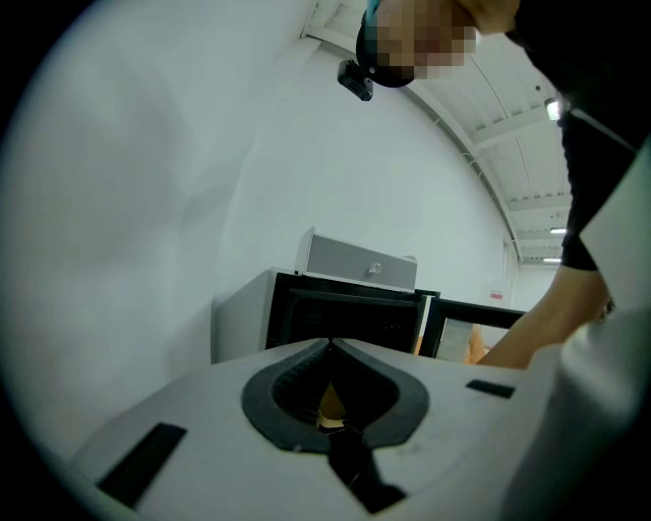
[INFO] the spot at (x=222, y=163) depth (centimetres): 45.3
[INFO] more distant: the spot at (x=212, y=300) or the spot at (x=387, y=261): spot at (x=212, y=300)
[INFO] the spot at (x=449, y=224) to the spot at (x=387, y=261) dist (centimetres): 135.8
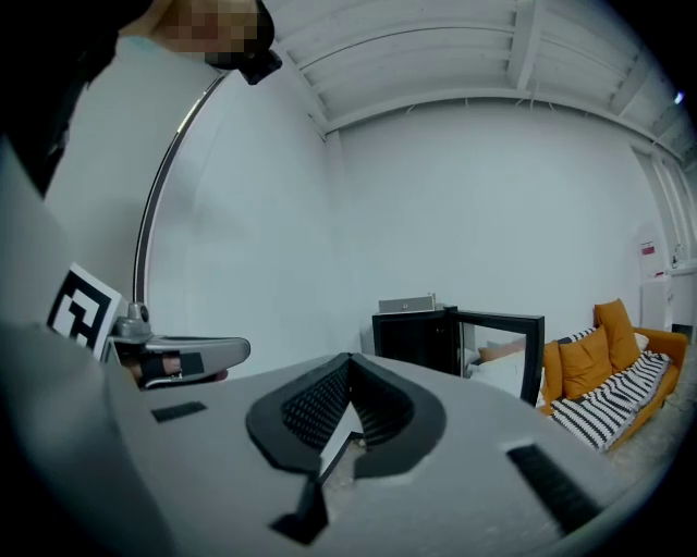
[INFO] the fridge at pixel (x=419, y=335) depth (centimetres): 71.4
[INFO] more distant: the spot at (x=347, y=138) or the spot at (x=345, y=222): spot at (x=347, y=138)
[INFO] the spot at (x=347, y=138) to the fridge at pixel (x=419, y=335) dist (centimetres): 219.6
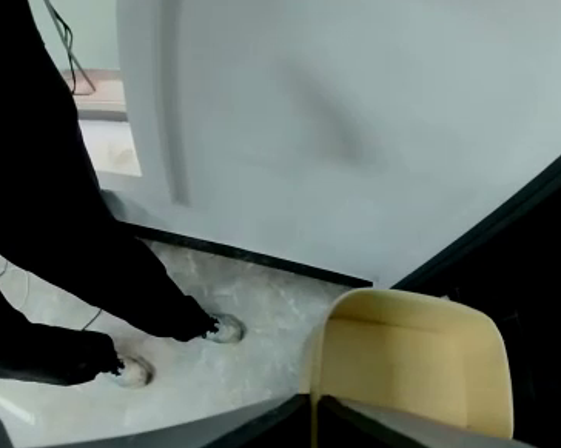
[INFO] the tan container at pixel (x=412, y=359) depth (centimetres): 12.6
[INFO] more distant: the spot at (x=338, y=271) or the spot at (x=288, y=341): spot at (x=338, y=271)
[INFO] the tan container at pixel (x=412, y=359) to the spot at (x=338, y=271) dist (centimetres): 90.2
